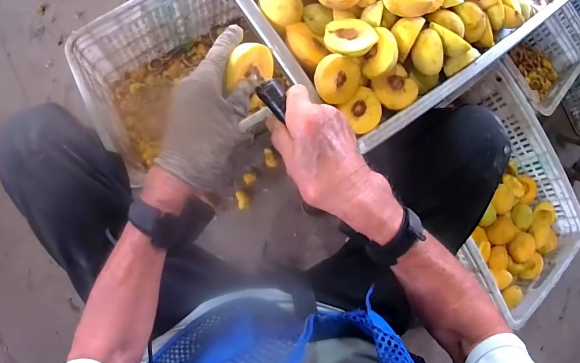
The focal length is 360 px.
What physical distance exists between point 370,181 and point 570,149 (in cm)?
118.5

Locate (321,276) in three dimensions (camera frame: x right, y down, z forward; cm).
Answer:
(4.7, 13.9, 51.3)

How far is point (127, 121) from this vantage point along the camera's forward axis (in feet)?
2.420

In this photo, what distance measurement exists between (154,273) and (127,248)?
38 mm

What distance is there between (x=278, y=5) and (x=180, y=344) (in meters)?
0.462

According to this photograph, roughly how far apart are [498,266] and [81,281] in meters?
0.807

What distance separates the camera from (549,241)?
0.735m

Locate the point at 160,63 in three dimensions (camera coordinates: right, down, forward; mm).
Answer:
(-323, -290, 821)

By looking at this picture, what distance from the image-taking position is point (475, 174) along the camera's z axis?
0.458m

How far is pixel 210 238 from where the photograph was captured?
86.2 centimetres

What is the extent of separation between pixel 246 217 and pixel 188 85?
22.13 inches

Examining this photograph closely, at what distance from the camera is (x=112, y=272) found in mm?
313

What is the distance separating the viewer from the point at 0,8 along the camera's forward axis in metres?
0.815

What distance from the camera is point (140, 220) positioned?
31.2 centimetres

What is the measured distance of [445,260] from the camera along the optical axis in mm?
337

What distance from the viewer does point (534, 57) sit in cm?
87.4

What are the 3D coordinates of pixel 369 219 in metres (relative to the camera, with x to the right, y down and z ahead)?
(0.074, 0.037, 0.332)

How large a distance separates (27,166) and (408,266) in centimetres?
42.5
